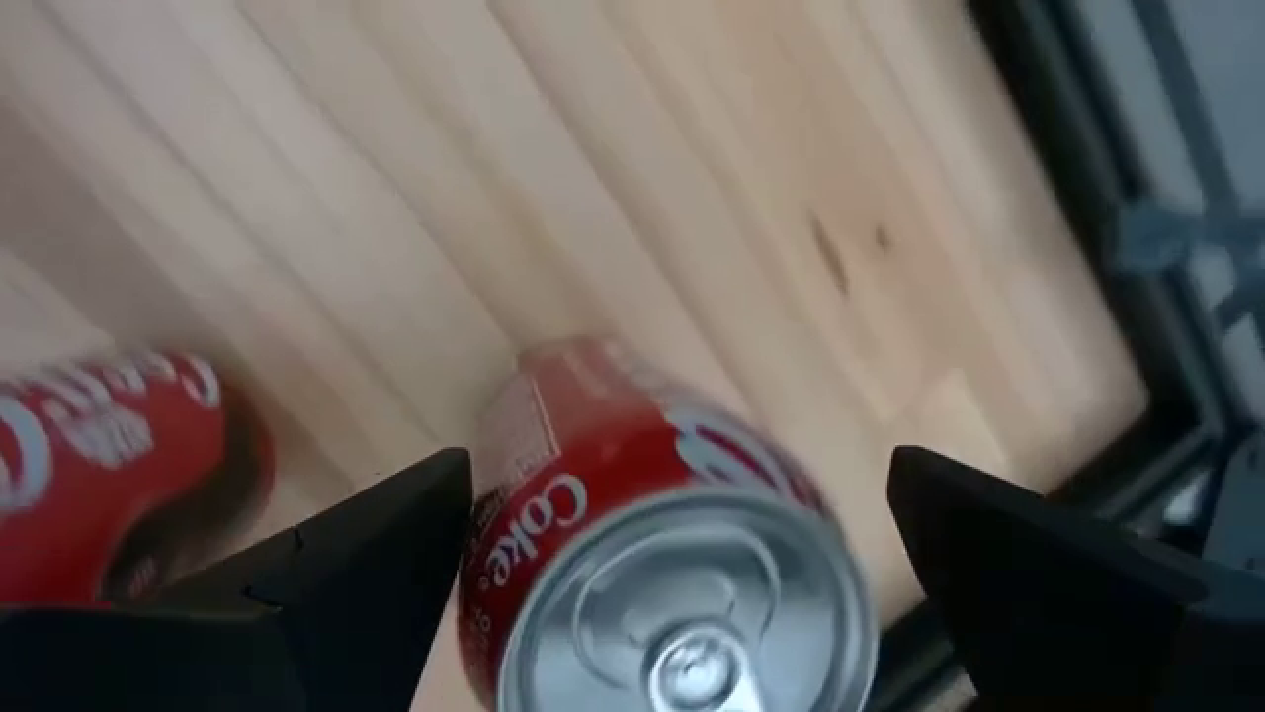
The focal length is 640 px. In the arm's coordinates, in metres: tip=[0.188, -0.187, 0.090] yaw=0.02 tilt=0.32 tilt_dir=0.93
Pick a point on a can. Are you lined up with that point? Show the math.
Can: at (665, 596)
Going straight down, the gripper lands at: (690, 467)
Offset right in the image ~ -0.010 m
Offset up in the image ~ -0.010 m
Image right, in the arm's axes = (cos(yaw), sin(yaw)) = (cos(0.02), sin(0.02)) = (1.000, 0.020)
Image up, in the arm's axes = (-sin(yaw), cos(yaw)) = (-0.020, 1.000)
Move = offset right * image right + offset up * image up = -0.010 * (1.000, 0.020) + (-0.010) * (-0.020, 1.000) = (-0.010, -0.010) m
Goal = tip + move = (0.188, -0.187) + (-0.010, -0.010) = (0.178, -0.197) m
Distance to move = sqrt((-0.010)**2 + (-0.010)**2) = 0.014 m
Lined up (within 0.02 m)? 0.014 < 0.02, so yes
